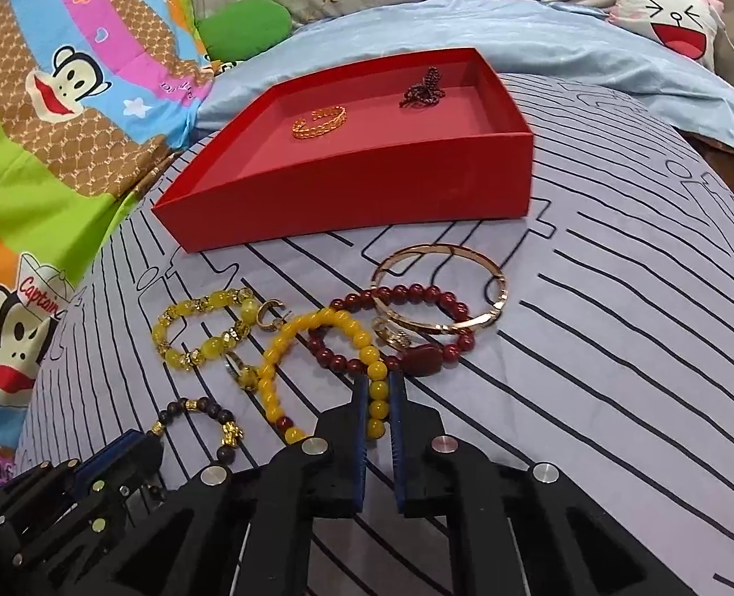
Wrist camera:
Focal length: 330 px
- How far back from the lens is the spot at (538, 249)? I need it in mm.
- About 146 millimetres.
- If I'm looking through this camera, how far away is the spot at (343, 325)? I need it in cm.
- About 14.4 centimetres.
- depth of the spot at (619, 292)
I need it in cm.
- About 11.9 centimetres.
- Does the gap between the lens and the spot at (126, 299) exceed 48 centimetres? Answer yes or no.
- No.
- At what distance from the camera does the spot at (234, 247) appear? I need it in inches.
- About 8.4 inches.
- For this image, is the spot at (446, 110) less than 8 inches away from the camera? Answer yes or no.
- No.
